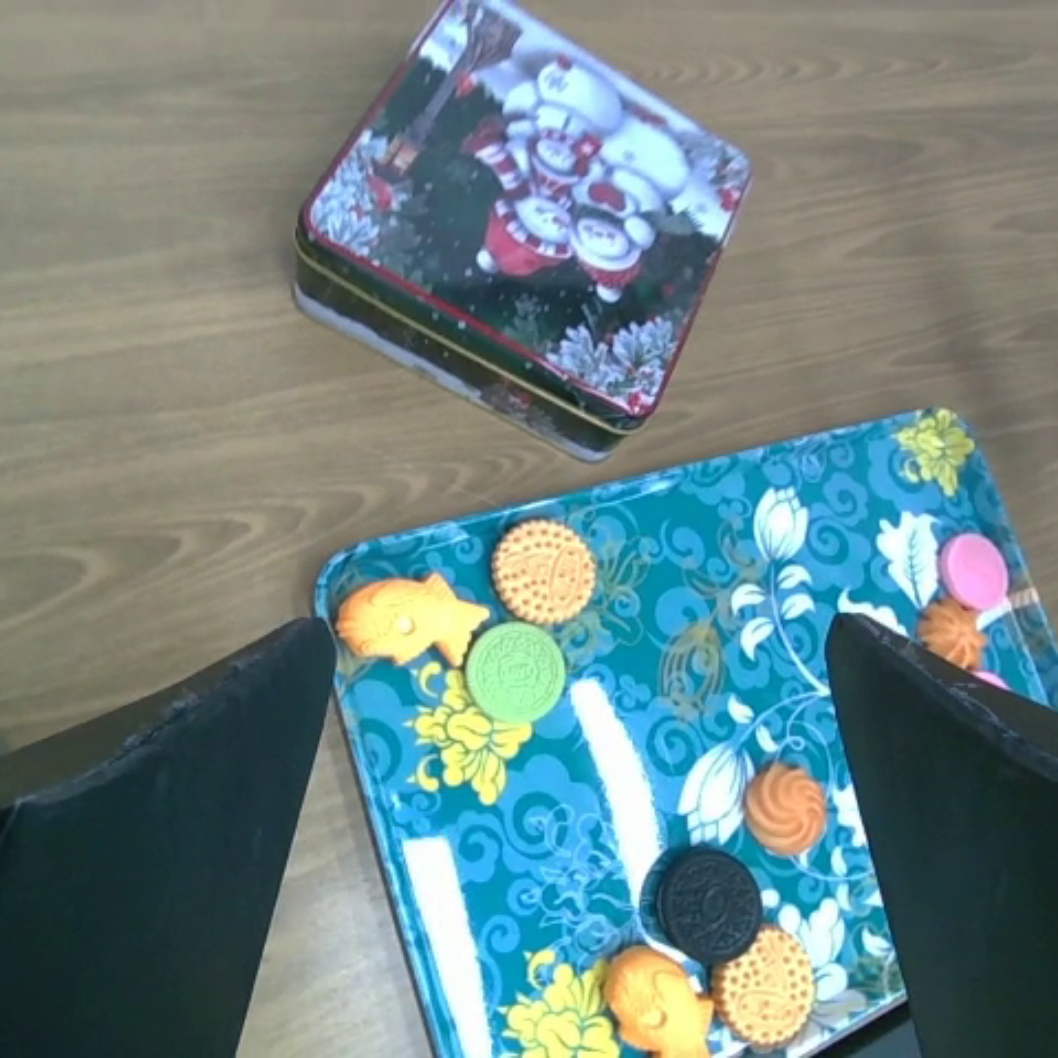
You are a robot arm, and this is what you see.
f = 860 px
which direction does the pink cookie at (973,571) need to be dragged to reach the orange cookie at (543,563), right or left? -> left
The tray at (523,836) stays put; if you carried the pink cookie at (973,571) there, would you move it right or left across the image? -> left
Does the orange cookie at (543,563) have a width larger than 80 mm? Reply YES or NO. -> NO
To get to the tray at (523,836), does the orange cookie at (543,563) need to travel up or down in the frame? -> down
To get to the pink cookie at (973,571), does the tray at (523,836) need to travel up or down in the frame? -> up
